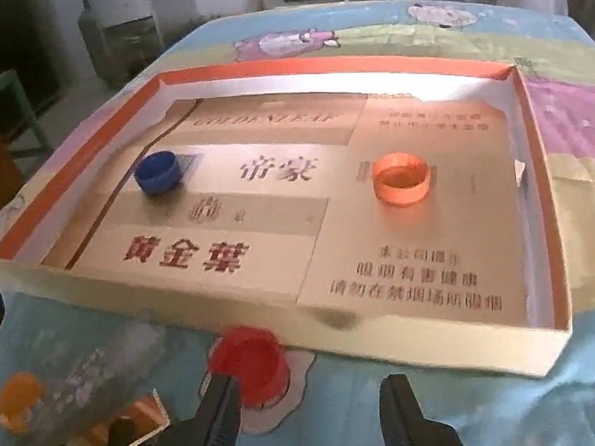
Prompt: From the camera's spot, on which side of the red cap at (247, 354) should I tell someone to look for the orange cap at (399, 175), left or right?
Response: right

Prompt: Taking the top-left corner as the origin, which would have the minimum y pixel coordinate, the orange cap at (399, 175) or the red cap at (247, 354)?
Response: the orange cap

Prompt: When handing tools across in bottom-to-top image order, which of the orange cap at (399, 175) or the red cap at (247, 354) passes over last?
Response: the orange cap

